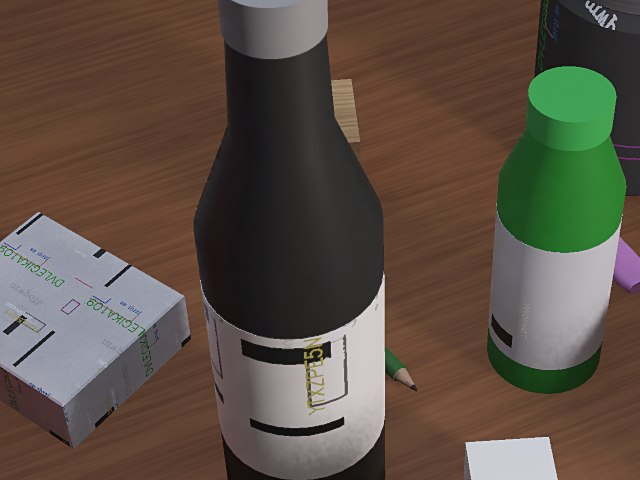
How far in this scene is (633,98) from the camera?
615mm

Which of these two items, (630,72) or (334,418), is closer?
(334,418)

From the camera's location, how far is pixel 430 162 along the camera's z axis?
0.683m

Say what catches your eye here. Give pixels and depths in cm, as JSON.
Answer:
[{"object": "bottle", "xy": [291, 260], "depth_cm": 43.8}]

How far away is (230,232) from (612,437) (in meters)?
0.206

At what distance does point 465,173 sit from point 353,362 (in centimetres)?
21.9

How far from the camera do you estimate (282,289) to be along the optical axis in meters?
0.442

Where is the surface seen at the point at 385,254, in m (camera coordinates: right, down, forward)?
(0.029, 0.006, 0.643)

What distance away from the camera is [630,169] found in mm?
643

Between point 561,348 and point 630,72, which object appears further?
point 630,72

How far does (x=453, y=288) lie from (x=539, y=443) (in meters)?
0.112

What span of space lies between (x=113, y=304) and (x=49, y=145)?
0.140 m

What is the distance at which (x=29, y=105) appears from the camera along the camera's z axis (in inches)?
28.44

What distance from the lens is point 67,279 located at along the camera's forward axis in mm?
600

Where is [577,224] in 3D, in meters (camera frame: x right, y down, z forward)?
(0.091, -0.005, 0.518)

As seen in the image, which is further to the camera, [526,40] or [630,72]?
[526,40]

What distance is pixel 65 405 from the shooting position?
0.556 metres

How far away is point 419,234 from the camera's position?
0.650m
